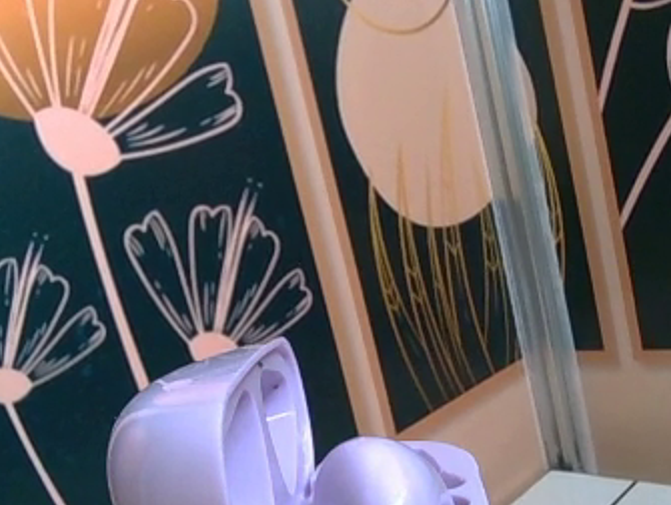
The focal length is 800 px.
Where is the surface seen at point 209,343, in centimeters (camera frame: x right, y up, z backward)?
(-9.1, -6.7, -57.9)

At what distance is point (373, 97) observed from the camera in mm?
718

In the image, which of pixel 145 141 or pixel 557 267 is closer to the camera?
pixel 145 141

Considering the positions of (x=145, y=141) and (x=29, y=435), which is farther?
(x=145, y=141)

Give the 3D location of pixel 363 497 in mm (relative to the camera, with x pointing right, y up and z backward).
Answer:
(3, -22, -69)

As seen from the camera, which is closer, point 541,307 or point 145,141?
point 145,141

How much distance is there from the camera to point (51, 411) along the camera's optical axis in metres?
0.50

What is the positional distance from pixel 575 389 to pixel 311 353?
0.35 metres

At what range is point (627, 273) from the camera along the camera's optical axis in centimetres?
77.3

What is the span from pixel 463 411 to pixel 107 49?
45.6 cm

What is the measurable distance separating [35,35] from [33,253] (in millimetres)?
135

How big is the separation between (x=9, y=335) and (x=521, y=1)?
1.861ft

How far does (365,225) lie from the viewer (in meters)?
0.70

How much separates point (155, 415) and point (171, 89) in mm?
532

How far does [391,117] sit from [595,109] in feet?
0.66

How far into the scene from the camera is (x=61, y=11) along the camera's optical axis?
53.1 centimetres

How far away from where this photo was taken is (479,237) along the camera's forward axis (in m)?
0.81

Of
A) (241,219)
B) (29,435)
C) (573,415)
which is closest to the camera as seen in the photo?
(29,435)

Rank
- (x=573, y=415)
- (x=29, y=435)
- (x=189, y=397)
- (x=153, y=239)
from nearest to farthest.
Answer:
1. (x=189, y=397)
2. (x=29, y=435)
3. (x=153, y=239)
4. (x=573, y=415)

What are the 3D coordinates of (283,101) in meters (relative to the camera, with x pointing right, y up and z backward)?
(-0.040, 0.118, -0.648)

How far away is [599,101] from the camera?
754 millimetres

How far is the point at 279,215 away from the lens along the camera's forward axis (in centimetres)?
63.5

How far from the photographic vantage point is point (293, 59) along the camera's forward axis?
66.0 cm
